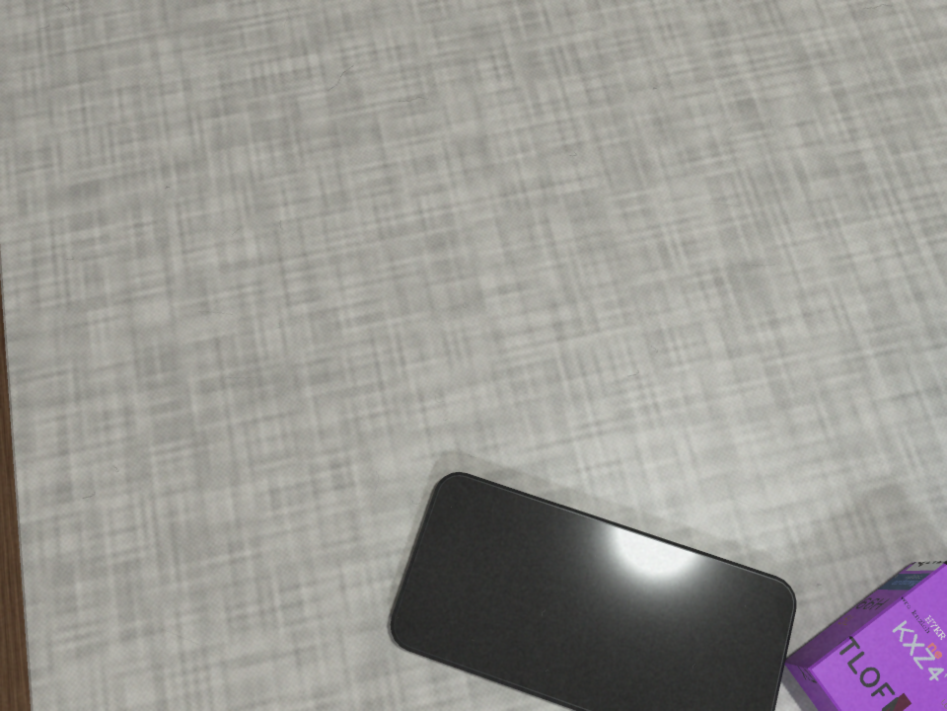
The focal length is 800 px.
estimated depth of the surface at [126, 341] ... 35.1 cm
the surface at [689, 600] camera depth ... 31.3 cm
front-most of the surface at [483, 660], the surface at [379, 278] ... The surface at [483, 660]
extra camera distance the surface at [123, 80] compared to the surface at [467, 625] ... 7.6 cm
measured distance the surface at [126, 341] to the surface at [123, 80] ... 13.3 cm
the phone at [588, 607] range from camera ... 31.2 cm
